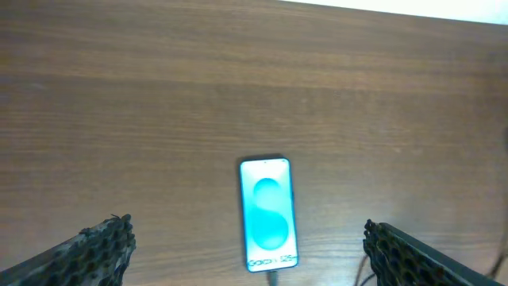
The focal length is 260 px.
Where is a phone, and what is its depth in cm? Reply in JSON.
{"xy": [265, 173], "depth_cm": 37.9}
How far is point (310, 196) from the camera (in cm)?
39.7
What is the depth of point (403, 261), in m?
0.078
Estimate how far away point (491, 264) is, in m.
0.439
